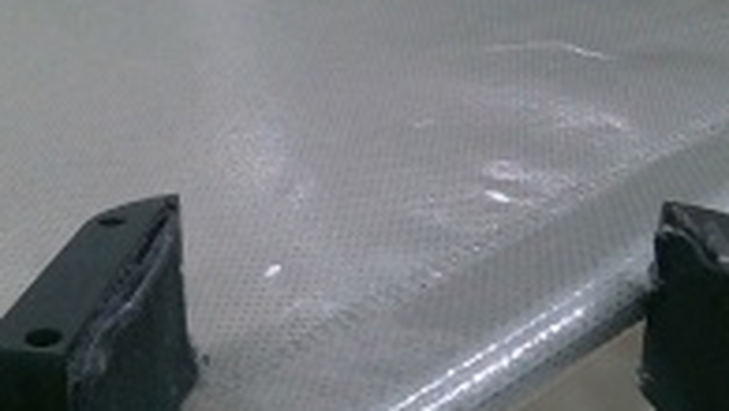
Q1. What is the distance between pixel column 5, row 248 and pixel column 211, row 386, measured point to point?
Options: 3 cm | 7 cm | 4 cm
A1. 7 cm

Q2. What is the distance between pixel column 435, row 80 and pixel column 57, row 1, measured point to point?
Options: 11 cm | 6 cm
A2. 11 cm

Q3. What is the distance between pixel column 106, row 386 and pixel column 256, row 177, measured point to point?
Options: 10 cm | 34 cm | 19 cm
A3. 10 cm

